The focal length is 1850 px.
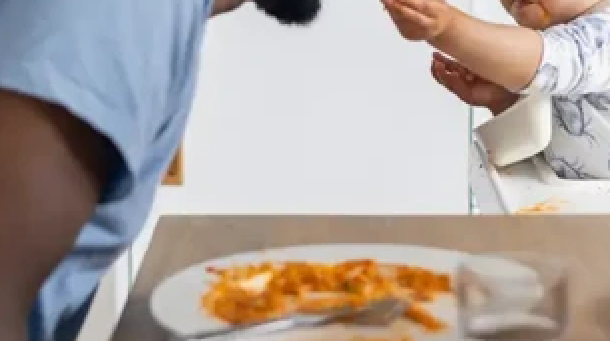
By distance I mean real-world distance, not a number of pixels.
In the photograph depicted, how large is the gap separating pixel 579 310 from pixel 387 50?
6.00 feet

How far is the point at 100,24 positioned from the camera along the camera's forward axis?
1.25 m

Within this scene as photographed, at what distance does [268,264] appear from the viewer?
4.95ft

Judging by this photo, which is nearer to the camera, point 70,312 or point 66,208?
point 66,208

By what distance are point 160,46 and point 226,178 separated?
2005 millimetres

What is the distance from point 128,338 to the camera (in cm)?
140

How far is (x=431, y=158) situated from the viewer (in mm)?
3264

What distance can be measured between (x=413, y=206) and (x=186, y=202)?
401 mm

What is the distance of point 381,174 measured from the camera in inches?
129

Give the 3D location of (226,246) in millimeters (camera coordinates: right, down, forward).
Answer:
(-68, 66, 1633)

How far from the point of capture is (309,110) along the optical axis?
3255 mm

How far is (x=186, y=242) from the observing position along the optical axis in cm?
166

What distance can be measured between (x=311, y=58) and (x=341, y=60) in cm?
5

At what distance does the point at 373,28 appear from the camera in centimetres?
323

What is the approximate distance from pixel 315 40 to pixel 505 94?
36.8 inches

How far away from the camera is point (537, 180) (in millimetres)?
2116

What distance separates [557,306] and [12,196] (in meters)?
0.39

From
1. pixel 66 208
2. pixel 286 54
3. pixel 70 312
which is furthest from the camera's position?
pixel 286 54

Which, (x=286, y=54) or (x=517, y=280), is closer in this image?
(x=517, y=280)

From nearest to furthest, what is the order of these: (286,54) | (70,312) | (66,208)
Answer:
(66,208) → (70,312) → (286,54)

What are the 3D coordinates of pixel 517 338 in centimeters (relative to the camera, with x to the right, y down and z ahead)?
(15, 12, 130)

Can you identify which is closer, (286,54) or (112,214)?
(112,214)

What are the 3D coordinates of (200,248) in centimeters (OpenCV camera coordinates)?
(-9, 7, 163)
